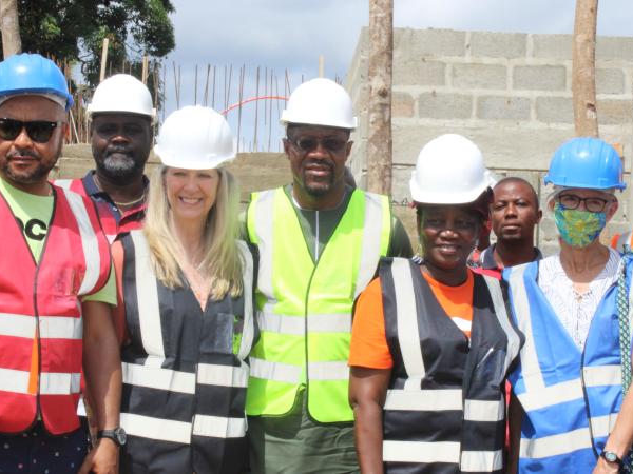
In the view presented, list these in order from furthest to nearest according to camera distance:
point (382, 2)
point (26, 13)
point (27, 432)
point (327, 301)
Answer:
point (26, 13), point (382, 2), point (327, 301), point (27, 432)

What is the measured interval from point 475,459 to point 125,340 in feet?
4.49

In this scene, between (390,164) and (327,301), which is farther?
(390,164)

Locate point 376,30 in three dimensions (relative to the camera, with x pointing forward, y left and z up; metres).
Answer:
(7.78, -0.50, 1.74)

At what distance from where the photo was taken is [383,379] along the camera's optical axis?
3.28 m

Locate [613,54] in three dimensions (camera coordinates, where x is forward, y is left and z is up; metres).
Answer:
(9.50, -3.05, 1.88)

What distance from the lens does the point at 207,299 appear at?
3.53 m

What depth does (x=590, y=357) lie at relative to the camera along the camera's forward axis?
3303 millimetres

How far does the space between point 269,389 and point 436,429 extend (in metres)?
0.72

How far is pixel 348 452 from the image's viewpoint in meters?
3.67

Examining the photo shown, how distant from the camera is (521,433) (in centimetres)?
343

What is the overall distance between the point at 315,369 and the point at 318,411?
164 mm

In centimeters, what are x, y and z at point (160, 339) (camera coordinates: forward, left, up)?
(345, 58, -38)

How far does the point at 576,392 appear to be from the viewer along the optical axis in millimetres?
3302

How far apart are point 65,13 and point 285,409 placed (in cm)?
2219

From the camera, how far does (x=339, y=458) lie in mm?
3648

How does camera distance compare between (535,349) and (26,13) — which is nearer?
(535,349)

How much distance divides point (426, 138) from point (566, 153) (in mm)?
5734

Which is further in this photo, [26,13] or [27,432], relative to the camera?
[26,13]

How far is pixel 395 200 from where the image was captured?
9.14 meters

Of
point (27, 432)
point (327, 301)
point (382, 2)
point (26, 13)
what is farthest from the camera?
point (26, 13)

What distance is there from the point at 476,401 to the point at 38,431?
1.52 m

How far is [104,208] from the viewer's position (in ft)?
14.4
